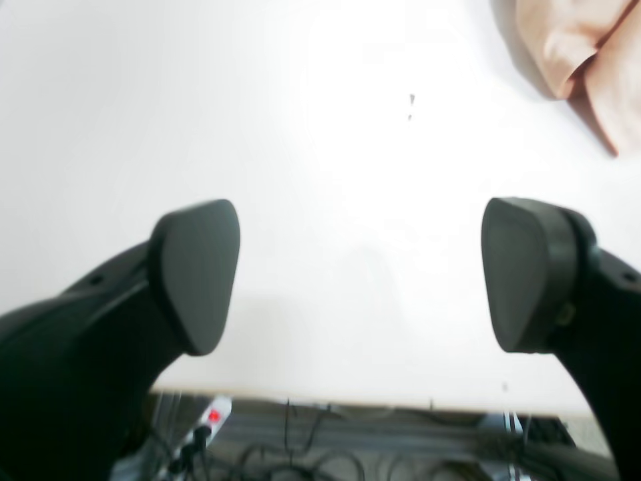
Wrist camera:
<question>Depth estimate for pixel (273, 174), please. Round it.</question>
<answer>Somewhere near 25 centimetres.</answer>
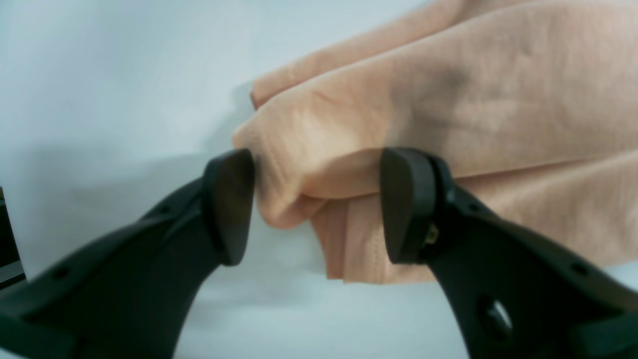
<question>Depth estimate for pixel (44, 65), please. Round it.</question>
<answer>Somewhere near 18 centimetres.</answer>
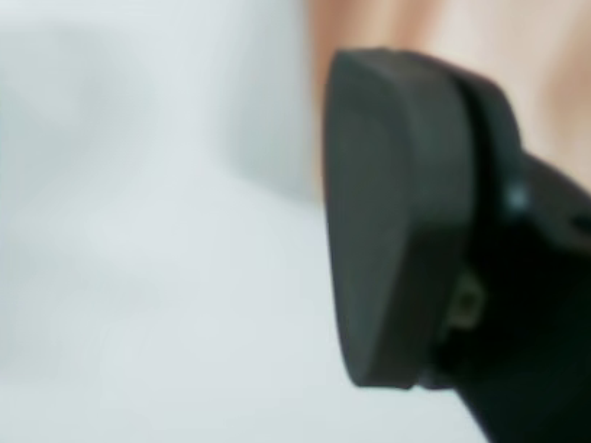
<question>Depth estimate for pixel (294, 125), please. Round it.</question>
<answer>Somewhere near 18 centimetres.</answer>
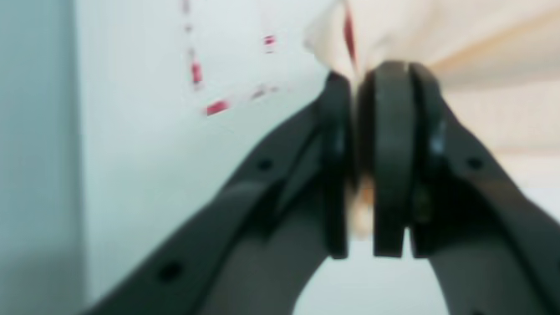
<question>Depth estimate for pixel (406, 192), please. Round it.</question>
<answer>Somewhere near 9 centimetres.</answer>
